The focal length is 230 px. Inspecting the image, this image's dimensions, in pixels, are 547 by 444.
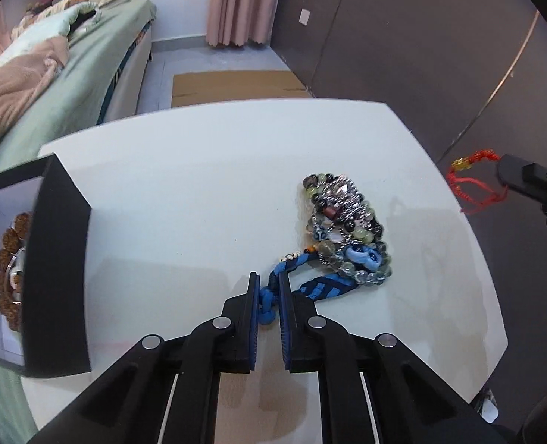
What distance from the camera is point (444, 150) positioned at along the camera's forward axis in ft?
1.588

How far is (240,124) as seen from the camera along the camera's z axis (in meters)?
0.195

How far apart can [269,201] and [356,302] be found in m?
0.093

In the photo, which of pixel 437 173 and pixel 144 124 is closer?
pixel 144 124

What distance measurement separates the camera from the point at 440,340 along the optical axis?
13.1 cm

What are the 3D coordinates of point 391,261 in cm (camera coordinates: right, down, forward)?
(9.0, 3.0, 15.8)

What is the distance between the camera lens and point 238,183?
165mm

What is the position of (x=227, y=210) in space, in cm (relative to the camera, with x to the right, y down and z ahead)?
(-3.1, -0.8, 15.3)

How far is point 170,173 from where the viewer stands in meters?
0.158

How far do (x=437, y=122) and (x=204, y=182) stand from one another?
653 millimetres

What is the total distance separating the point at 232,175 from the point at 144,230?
0.246 feet

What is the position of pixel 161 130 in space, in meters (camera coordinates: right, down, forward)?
(-0.100, -0.082, 0.176)

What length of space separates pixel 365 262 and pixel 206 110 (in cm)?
19.2

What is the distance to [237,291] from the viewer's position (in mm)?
129

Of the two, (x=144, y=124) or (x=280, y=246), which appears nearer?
(x=280, y=246)

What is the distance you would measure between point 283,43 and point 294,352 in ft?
5.315

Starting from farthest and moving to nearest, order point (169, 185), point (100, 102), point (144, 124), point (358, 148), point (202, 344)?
point (100, 102) > point (358, 148) > point (144, 124) > point (169, 185) > point (202, 344)

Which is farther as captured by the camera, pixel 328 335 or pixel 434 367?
pixel 434 367

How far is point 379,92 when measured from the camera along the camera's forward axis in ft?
2.133

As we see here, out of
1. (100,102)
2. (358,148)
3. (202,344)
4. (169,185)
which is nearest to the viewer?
(202,344)

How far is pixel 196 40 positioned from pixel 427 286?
176.3cm

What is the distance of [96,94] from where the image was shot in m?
0.304

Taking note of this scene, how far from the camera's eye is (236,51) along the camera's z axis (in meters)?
1.221
